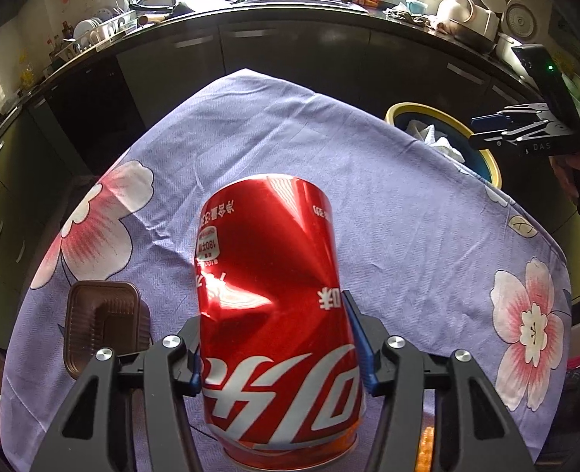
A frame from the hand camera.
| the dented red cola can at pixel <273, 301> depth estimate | 0.078 m |
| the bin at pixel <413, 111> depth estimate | 0.362 m |
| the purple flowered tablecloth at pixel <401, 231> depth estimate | 0.170 m |
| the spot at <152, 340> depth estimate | 0.127 m |
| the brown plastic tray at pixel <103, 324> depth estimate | 0.127 m |
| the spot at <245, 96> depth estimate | 0.232 m |
